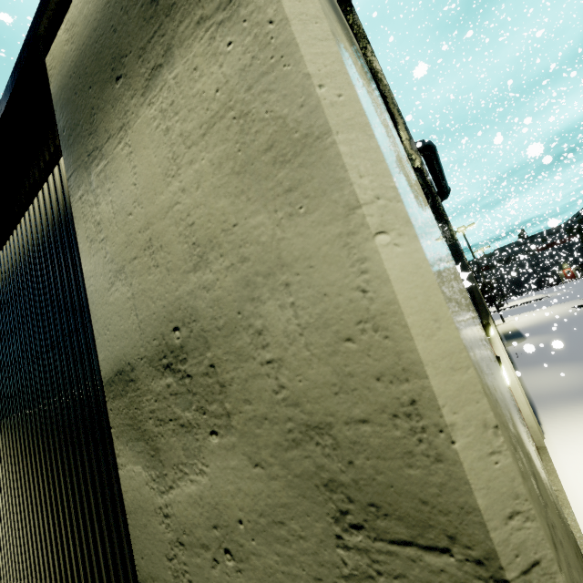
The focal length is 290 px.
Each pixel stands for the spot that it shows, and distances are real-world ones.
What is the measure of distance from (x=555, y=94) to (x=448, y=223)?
1332 centimetres

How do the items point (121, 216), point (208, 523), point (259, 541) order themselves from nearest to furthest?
1. point (259, 541)
2. point (208, 523)
3. point (121, 216)

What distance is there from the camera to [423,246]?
18.0 inches

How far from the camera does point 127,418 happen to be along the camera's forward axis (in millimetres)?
808

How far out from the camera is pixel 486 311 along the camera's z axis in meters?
7.03

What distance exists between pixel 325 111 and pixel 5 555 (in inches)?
138

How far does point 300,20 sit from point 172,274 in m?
0.56

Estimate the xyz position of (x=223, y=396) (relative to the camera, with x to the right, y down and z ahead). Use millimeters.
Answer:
(-141, 218, 604)

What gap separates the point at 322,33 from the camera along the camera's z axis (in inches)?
20.4

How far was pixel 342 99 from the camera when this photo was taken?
49cm

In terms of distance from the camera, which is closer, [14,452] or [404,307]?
[404,307]

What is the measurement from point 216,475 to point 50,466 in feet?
5.59

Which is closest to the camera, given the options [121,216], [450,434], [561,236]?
[450,434]

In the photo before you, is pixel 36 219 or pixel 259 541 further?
pixel 36 219

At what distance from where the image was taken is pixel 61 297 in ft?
5.13

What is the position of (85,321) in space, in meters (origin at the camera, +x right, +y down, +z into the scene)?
(-1.00, 0.14, 1.41)

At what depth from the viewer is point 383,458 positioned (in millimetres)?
427

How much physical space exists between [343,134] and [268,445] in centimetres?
56

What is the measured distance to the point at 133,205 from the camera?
0.79 metres

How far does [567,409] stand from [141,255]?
10497 mm

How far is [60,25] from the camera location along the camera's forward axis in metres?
1.04

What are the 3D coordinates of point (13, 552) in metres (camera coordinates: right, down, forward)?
(-1.93, 1.81, 2.02)

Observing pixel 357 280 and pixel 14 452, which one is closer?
pixel 357 280
